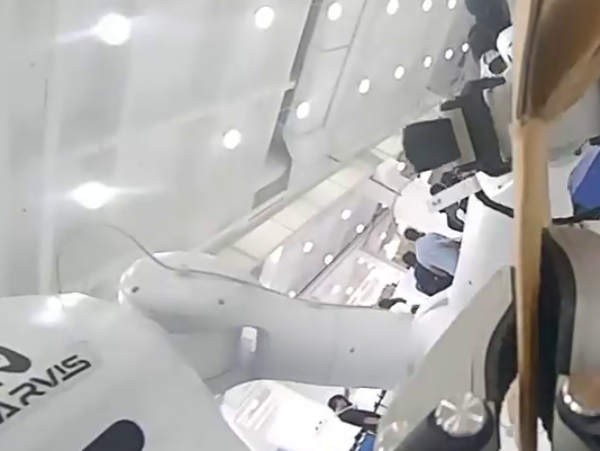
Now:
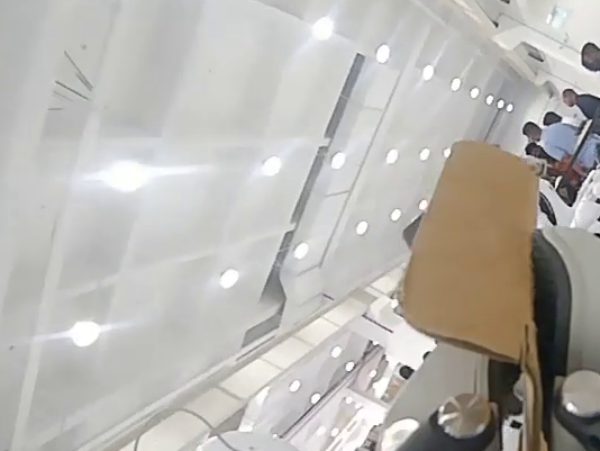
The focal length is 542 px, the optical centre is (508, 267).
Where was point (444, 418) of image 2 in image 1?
on the gripper
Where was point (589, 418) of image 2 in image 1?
on the gripper
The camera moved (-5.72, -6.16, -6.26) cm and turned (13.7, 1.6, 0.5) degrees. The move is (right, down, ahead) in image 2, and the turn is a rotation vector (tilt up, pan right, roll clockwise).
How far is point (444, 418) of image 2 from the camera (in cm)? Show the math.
Match in image 1: it moves with the camera, so can't triangulate
Estimated depth ≈ 8.8 cm
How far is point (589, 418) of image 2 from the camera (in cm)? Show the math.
Match in image 1: it moves with the camera, so can't triangulate
Estimated depth ≈ 8.5 cm
